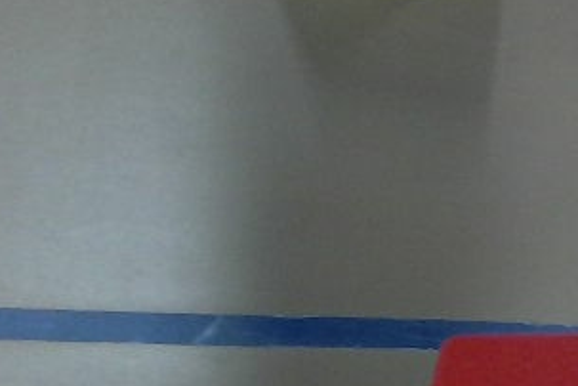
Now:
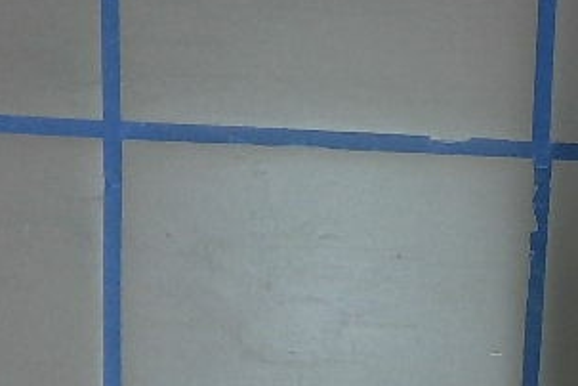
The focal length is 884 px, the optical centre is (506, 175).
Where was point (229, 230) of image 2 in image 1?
out of view
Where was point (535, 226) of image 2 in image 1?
out of view
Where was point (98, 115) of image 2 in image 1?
out of view
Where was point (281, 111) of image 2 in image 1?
out of view
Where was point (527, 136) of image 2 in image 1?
out of view
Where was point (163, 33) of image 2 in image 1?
out of view
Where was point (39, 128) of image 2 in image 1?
out of view
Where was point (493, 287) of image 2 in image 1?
out of view
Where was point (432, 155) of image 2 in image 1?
out of view
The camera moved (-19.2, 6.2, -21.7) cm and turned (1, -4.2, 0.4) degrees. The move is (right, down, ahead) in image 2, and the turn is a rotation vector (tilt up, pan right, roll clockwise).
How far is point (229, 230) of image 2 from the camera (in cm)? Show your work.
In image 1: out of view, so can't triangulate
Depth ≈ 49.7 cm
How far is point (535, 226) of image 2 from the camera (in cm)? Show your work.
In image 1: out of view, so can't triangulate
Depth ≈ 49.8 cm
